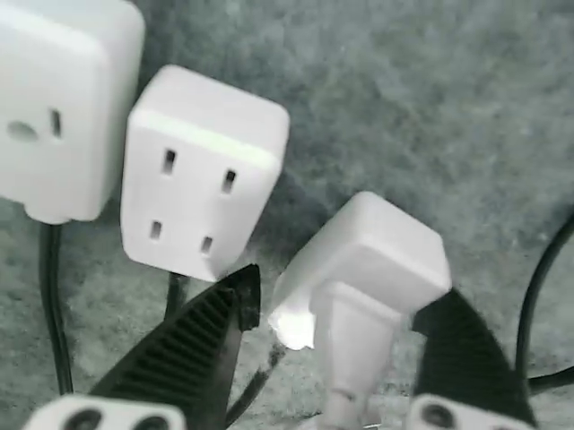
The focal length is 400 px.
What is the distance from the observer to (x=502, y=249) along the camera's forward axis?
4.66 inches

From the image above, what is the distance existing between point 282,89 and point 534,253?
87 mm

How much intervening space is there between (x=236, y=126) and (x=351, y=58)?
3.1cm

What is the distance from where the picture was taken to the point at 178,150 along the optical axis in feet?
0.261

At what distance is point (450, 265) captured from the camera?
0.122 metres

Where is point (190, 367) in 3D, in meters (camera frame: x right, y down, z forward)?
(-0.023, 0.033, 0.089)

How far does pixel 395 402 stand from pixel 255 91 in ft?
0.450

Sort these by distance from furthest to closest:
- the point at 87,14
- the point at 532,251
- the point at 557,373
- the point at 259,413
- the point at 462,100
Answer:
the point at 259,413 > the point at 557,373 > the point at 532,251 > the point at 462,100 > the point at 87,14

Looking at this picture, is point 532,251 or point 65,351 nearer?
point 532,251

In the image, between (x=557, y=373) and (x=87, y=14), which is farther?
(x=557, y=373)

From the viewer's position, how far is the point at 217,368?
0.092 meters

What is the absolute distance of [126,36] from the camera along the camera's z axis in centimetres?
7.6

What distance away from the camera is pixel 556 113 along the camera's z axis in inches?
3.75

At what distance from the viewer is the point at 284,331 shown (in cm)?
11.3

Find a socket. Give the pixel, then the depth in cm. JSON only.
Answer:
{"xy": [371, 255], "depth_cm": 9.0}

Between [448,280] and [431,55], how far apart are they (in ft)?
0.169

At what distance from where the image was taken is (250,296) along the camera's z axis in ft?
0.379

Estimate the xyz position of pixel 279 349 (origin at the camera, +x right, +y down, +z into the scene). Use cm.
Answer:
(-0.6, 4.9, 14.7)

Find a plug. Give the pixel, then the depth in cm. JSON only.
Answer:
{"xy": [353, 358], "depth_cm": 8.7}
